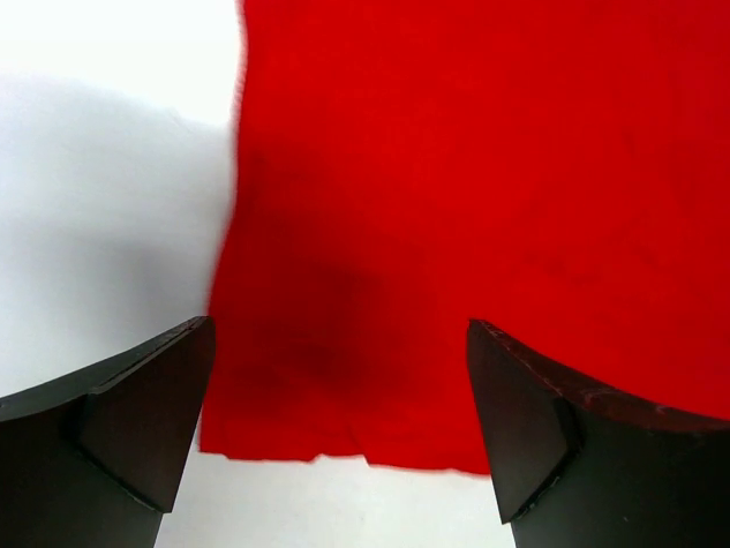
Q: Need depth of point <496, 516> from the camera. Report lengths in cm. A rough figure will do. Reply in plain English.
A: The depth of point <496, 516> is 30 centimetres.
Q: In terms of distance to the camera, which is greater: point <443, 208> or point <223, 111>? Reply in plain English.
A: Checking point <443, 208> against point <223, 111>, the farther from the camera turns out to be point <443, 208>.
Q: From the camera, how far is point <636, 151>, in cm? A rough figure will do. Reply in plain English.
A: The distance between the lens and point <636, 151> is 24 centimetres.
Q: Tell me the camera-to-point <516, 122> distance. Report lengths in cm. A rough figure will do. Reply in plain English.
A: The z-distance from the camera to point <516, 122> is 22 centimetres.
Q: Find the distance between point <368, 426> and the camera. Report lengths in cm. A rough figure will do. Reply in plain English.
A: The camera is separated from point <368, 426> by 25 centimetres.
